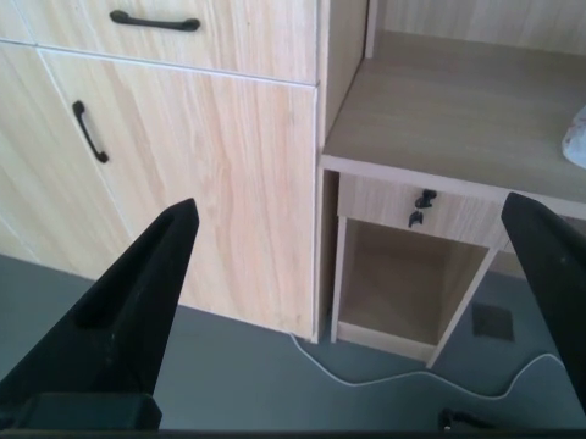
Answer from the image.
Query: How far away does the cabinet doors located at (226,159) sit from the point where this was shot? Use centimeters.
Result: 68.0
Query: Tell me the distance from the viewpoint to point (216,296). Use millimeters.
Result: 1033
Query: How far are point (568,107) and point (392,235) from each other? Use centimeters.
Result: 60.2
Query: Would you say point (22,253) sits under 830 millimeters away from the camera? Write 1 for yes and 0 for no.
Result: 0
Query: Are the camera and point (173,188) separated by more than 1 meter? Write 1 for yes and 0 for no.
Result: 0
